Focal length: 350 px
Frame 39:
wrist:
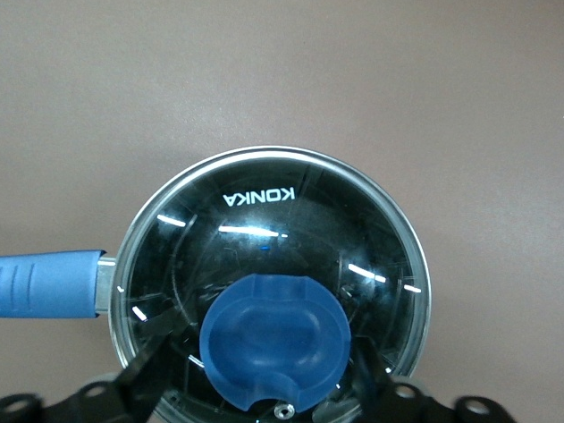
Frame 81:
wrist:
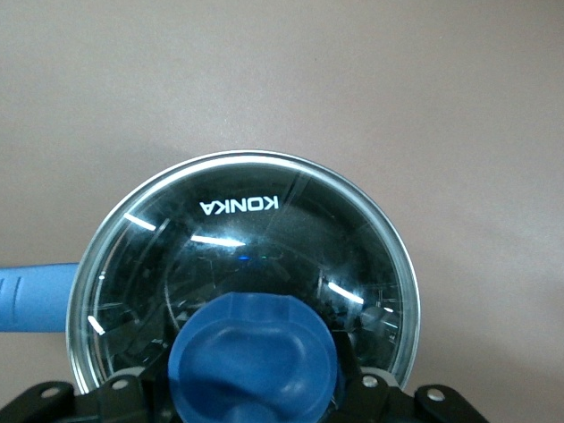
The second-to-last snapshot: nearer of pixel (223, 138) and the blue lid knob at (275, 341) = blue lid knob at (275, 341)
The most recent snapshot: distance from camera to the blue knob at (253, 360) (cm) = 11.6
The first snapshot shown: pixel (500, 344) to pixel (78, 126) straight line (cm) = 37.9
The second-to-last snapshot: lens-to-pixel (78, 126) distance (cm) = 26.1
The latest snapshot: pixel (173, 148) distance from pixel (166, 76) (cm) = 5.2
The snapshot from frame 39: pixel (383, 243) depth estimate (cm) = 18.2
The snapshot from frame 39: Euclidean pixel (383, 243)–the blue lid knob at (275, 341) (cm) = 8.0
